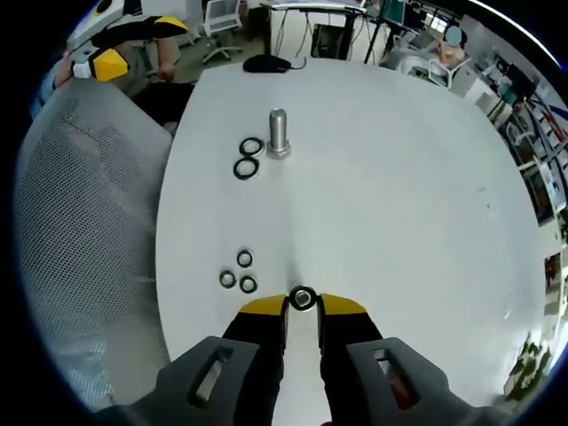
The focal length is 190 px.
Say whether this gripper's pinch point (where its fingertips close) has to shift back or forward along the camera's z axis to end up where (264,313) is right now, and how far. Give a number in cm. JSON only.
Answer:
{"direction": "back", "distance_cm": 4.8}

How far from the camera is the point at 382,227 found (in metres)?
0.212

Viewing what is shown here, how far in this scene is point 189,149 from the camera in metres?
0.244

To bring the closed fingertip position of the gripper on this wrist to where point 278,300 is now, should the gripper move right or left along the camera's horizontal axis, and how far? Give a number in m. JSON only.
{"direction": "left", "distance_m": 0.021}

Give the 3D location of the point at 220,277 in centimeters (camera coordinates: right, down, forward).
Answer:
(-8.0, 6.8, 18.0)

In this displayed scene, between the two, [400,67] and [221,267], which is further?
[400,67]

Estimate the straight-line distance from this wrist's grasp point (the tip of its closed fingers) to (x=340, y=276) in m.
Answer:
0.072

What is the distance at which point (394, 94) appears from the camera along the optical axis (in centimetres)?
34.2

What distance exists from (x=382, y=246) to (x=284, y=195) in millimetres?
130

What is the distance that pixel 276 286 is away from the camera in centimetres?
18.2

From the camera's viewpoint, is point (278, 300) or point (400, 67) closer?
point (278, 300)

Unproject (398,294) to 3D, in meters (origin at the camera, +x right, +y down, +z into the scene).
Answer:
(0.119, 0.095, 0.182)

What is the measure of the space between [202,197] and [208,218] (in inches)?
1.22

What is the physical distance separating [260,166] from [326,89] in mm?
234

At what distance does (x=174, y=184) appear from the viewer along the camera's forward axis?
220 mm

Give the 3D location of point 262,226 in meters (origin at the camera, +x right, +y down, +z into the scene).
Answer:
(-0.037, 0.015, 0.205)

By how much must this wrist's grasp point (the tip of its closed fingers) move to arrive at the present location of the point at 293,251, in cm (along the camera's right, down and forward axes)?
(-1.4, -1.5, 6.9)

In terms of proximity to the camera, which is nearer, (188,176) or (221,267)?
(221,267)

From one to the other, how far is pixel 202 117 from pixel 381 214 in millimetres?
325

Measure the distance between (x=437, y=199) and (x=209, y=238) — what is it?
0.325m

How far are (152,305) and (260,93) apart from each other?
394 millimetres

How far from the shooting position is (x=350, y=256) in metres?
0.197

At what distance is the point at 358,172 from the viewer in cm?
24.0

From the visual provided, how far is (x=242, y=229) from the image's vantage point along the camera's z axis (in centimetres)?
20.3

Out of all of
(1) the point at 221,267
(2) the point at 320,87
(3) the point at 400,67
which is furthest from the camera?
(3) the point at 400,67

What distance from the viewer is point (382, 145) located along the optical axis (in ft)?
0.868

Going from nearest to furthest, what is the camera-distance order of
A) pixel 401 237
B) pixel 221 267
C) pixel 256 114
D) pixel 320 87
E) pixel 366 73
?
pixel 221 267 < pixel 401 237 < pixel 256 114 < pixel 320 87 < pixel 366 73
